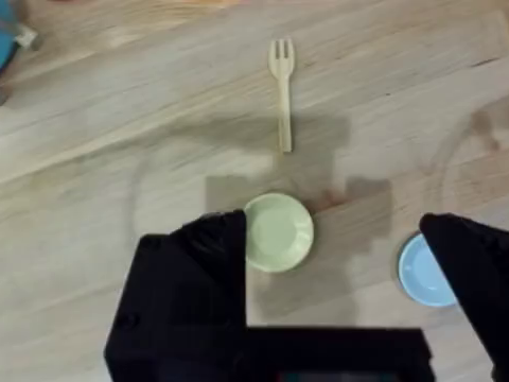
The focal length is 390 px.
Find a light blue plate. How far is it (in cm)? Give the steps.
Location: (425, 285)
Edges: (405, 245), (436, 305)
Apparent span = √((436 - 405)² + (305 - 245)²) = 68 px
True span ≈ 7.1 cm
Distance = focal length · true span / apparent span = 390 · 7.1 / 68 = 40.7 cm
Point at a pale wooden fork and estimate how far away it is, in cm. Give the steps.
Location: (282, 51)
Edges: (281, 39), (281, 149)
Apparent span = 149 - 39 = 110 px
True span ≈ 11.1 cm
Distance = focal length · true span / apparent span = 390 · 11.1 / 110 = 39.4 cm
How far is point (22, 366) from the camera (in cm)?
41.9
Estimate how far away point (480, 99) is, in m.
0.393
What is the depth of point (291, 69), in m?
0.394
